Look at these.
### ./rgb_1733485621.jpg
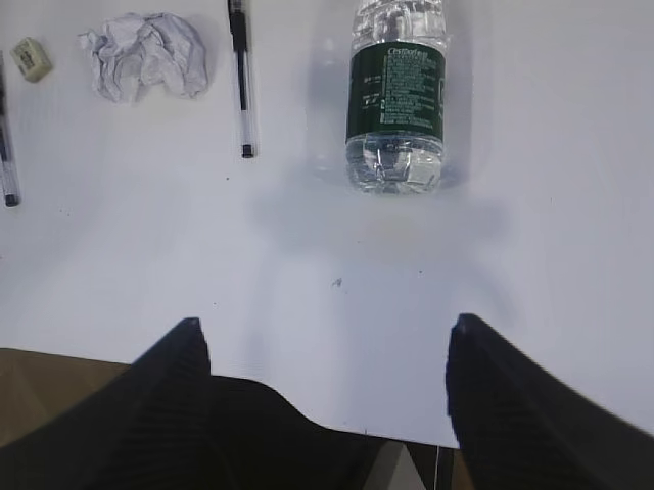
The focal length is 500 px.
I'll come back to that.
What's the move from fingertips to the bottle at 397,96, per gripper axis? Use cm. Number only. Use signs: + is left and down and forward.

(-4.6, -2.1, 19.4)

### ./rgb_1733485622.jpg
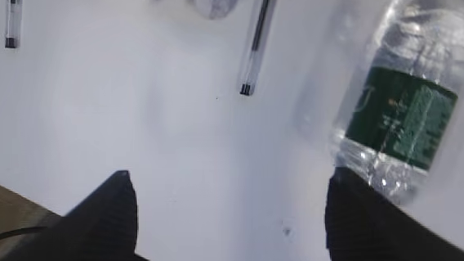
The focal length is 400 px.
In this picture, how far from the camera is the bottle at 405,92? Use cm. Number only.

26.1

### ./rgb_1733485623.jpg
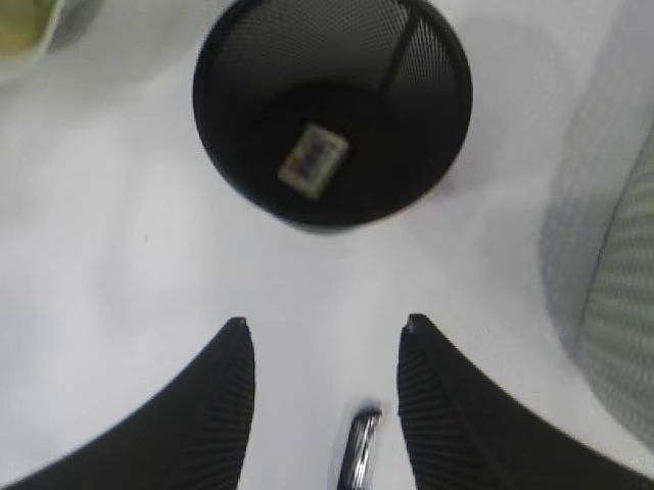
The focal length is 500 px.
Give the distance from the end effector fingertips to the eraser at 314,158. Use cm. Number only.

13.3

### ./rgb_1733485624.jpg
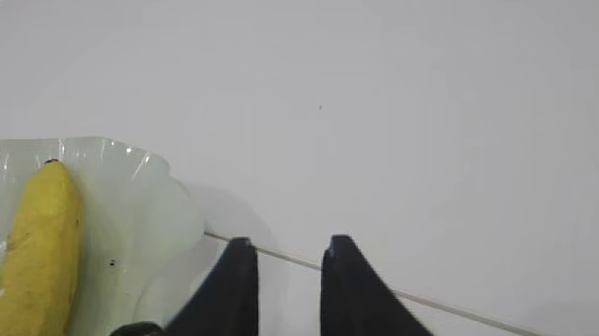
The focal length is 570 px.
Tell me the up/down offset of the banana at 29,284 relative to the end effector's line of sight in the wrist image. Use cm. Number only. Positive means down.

12.1

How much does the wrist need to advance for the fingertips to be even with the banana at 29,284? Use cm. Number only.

14.3

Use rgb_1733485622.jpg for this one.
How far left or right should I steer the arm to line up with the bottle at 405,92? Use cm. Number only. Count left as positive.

-11.8

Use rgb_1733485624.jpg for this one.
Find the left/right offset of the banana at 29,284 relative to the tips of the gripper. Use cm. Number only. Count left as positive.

13.1

